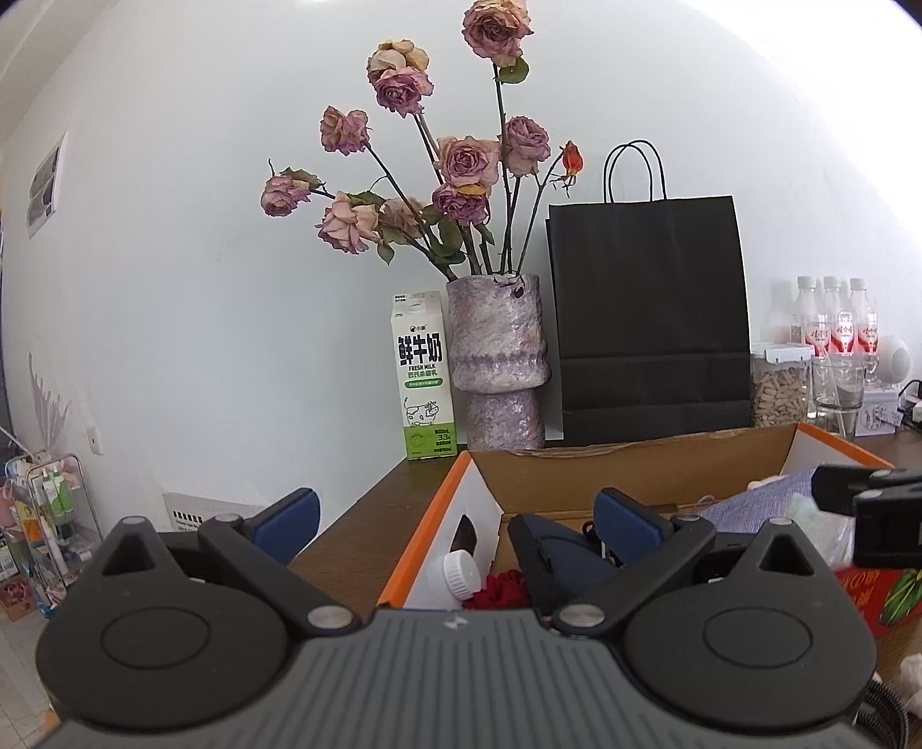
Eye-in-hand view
Please tell me the depth of the black paper bag at (x=648, y=279) as seen from the camera.
=> Around 49.5 cm.
Please tell me the depth of the milk carton at (x=420, y=350) as seen from the camera.
=> Around 59.1 cm.
Please tell me the depth of the cardboard box at (x=667, y=474) as seen from the camera.
=> Around 34.9 cm.
In three-dimensional space, how far apart are the cardboard box at (x=667, y=474) and the milk carton at (x=420, y=350)?
=> Around 36.3 cm.
How long is the milk carton at (x=420, y=350) at its longest point?
=> Around 23.4 cm.
